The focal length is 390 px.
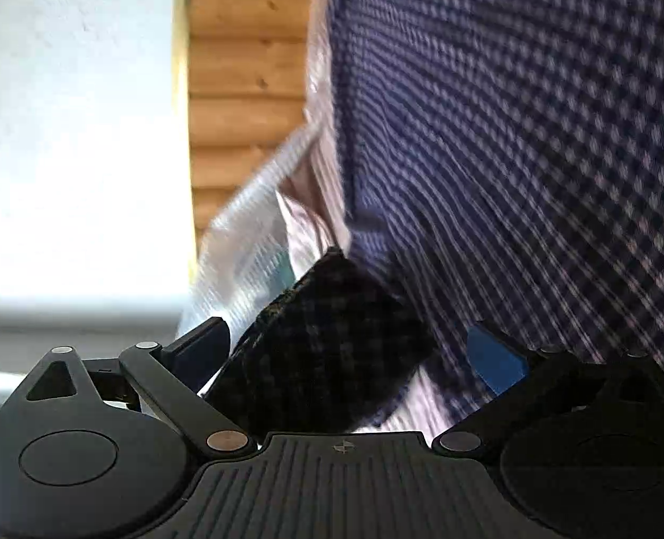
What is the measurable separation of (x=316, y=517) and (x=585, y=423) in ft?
0.165

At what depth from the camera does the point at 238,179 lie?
62.8 centimetres

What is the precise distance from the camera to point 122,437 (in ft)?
0.191

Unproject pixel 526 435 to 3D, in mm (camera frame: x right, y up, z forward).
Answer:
(33, -29, 58)

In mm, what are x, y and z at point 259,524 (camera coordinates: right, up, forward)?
(-10, -34, 44)

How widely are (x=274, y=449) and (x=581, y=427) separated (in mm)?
55

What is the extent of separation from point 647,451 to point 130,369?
0.358 feet

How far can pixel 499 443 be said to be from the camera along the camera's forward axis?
5.9 cm

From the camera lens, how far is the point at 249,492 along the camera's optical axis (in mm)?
50

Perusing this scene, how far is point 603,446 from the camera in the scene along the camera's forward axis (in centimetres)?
5.1

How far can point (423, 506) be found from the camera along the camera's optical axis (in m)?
0.046

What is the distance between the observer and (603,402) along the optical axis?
61 mm

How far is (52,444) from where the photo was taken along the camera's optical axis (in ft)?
0.173

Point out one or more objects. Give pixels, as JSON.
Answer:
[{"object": "white striped cloth", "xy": [245, 243]}, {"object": "navy shirt", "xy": [578, 116]}]
